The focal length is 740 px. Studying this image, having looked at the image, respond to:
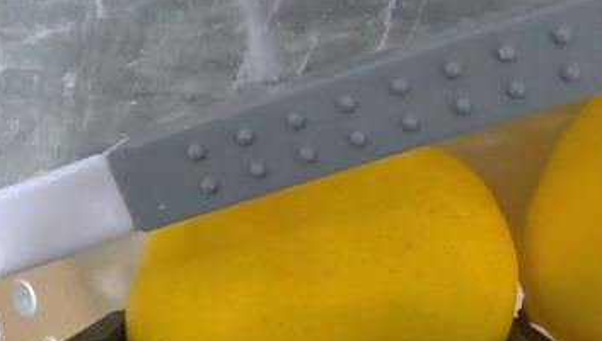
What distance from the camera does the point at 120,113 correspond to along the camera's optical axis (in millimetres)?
177

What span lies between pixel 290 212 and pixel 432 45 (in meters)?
0.040

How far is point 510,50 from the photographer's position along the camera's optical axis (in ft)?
0.273

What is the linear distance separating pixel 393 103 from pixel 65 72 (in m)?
0.111

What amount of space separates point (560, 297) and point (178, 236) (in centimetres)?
6.7

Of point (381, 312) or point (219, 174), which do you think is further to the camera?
point (381, 312)

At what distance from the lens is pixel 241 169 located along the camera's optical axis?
90 mm

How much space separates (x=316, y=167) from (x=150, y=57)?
0.311 feet

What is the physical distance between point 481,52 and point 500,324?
0.181ft

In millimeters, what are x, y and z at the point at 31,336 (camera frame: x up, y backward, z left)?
(-36, -159, 57)

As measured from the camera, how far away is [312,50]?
16.9 cm

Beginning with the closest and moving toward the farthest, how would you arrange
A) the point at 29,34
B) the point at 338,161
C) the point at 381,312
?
the point at 338,161 → the point at 381,312 → the point at 29,34

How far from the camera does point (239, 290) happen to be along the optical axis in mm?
114

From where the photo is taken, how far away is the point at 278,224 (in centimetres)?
11.6

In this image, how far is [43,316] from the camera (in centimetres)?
16.5

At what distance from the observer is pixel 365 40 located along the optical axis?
167 mm

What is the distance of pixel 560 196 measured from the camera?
128 mm

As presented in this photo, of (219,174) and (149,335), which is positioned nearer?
(219,174)

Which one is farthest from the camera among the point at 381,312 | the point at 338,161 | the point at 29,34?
the point at 29,34

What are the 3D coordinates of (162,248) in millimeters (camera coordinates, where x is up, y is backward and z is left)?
(-13, -124, 23)

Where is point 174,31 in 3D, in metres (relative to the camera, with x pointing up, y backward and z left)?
(0.031, -0.171, 0.028)

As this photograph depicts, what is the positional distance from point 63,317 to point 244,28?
7.8cm
